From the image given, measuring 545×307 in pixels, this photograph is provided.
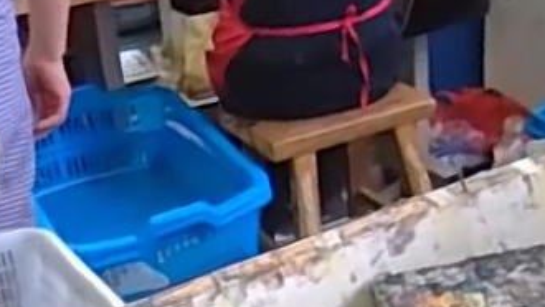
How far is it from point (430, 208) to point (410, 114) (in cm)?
134.6

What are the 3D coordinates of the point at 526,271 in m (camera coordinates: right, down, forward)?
(0.190, 0.088, 0.743)

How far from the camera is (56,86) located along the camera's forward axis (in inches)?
61.25

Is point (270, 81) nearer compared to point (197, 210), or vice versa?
point (197, 210)

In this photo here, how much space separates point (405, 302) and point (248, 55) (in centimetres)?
125.7

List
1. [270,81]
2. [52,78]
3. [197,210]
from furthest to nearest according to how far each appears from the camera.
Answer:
1. [270,81]
2. [197,210]
3. [52,78]

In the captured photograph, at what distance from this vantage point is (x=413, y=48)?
2676mm

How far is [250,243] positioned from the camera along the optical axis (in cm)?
188.5

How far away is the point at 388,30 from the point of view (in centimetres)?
206.2

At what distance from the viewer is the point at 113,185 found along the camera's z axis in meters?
2.258

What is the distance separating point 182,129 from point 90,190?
0.302 metres

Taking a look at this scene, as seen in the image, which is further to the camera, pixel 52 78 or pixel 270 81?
pixel 270 81

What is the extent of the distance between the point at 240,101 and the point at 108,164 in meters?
0.416

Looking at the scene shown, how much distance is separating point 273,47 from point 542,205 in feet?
3.672

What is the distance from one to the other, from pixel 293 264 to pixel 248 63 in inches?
49.26

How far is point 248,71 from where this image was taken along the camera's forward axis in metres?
1.947

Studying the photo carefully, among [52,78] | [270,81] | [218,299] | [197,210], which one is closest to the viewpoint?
[218,299]

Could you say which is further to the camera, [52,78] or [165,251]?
[165,251]

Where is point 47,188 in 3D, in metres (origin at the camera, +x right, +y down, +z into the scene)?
(-0.500, 0.079, 2.262)

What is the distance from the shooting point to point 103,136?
2.227 m

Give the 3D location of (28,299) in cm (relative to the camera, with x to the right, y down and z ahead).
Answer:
(-34.7, 20.9, 144.6)

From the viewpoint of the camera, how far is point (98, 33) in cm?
217.0

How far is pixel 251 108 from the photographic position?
1.981 metres
